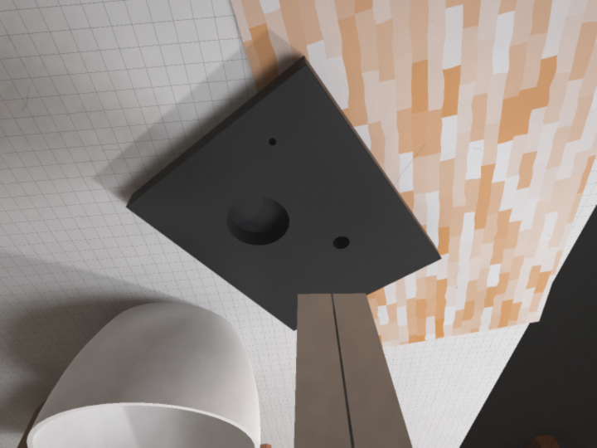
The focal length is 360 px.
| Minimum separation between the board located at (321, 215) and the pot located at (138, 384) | 4.0 centimeters |
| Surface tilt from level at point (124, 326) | 73° |
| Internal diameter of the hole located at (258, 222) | 4.2 centimeters |
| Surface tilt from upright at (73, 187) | 90° |
